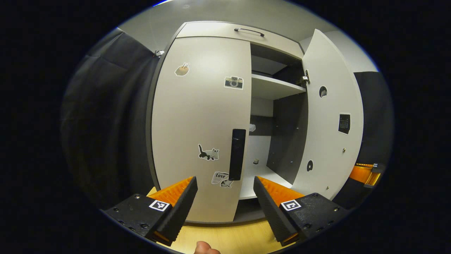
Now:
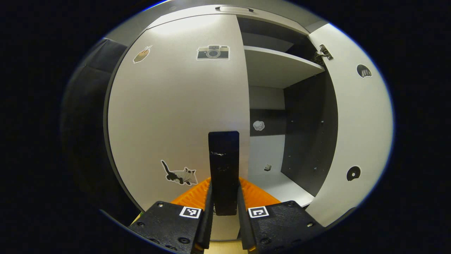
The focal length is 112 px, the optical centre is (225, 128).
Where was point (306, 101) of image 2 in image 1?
[289, 112]
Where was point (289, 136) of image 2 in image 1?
[273, 138]
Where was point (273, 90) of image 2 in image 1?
[266, 101]
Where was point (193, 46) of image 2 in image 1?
[221, 73]
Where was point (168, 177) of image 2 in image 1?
[200, 155]
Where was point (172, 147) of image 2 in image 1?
[205, 137]
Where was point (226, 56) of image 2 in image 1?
[241, 86]
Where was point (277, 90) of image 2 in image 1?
[268, 100]
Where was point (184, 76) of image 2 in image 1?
[216, 96]
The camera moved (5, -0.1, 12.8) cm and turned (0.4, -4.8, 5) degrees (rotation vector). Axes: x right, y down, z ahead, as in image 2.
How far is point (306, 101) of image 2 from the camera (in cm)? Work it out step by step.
In image 1: (289, 112)
Lens distortion: too large to triangulate
Depth ≈ 29.4 cm
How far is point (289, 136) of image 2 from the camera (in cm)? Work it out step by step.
In image 1: (273, 138)
Lens distortion: too large to triangulate
Depth ≈ 40.9 cm
